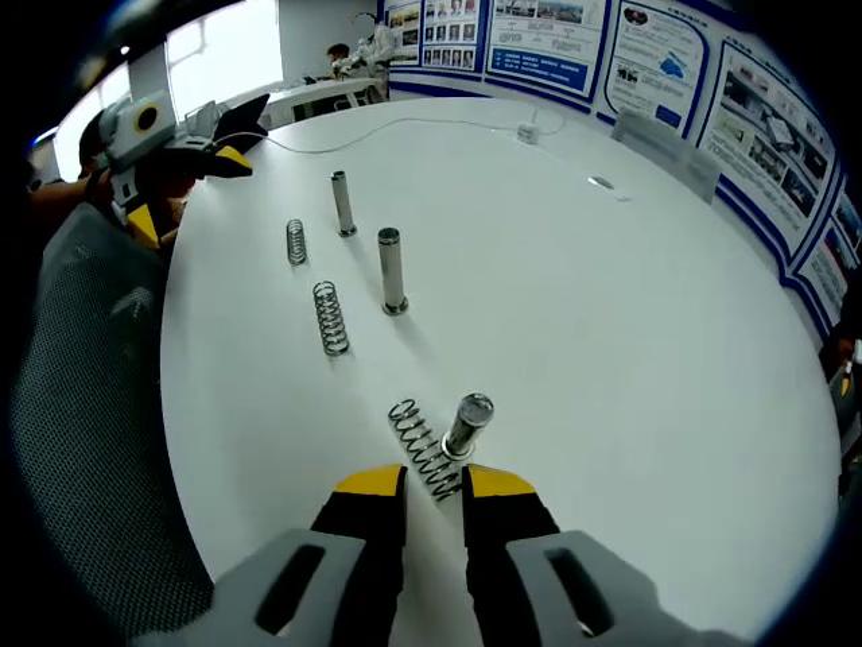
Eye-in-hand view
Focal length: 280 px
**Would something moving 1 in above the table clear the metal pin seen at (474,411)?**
no

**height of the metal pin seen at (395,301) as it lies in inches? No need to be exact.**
2

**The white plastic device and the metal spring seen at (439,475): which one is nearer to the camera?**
metal spring

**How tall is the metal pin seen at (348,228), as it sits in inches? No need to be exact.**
2

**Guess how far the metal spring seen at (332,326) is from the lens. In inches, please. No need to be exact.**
7

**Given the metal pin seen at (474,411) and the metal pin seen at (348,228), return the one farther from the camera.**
metal pin seen at (348,228)

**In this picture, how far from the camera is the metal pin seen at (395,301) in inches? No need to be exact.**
7

